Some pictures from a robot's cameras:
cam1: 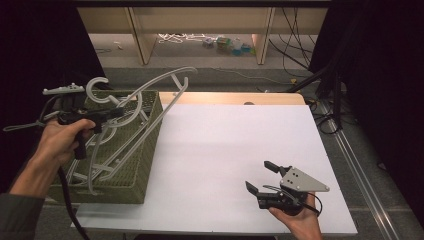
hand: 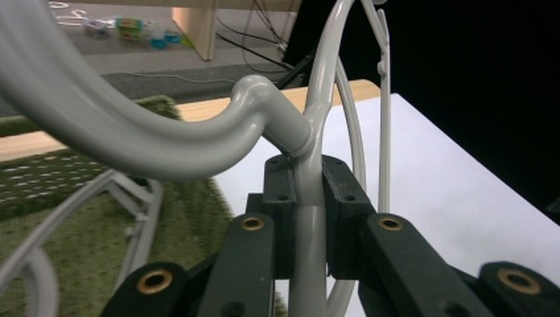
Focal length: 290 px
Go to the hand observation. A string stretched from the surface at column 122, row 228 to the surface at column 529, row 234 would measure 660 mm.
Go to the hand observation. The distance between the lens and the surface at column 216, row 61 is 1886 mm.
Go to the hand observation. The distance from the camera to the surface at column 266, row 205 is 78 mm.
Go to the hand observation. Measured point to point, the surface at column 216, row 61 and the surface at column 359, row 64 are 950 mm apart.
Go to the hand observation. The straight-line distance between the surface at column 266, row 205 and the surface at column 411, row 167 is 541 mm.
